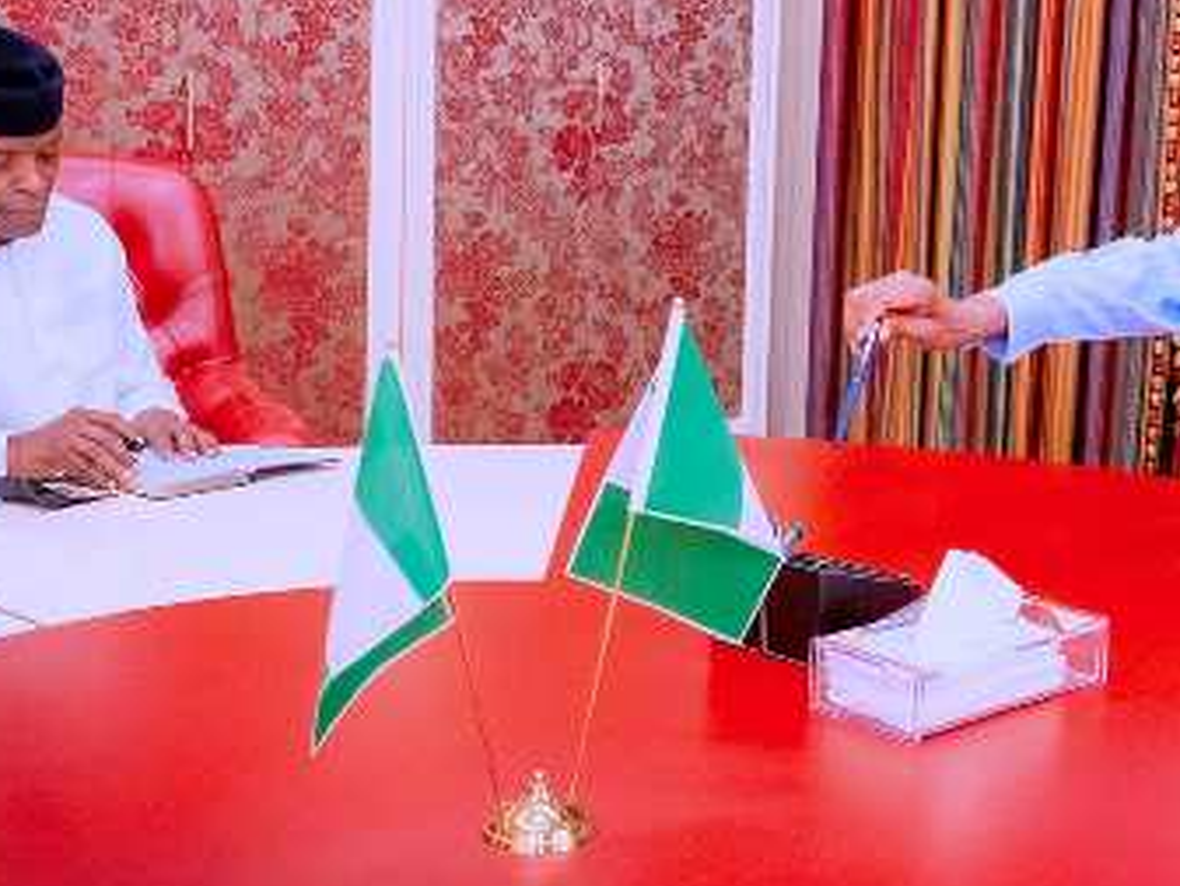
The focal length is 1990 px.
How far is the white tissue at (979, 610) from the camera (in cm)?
160.3
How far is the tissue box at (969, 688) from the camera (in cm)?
158.1
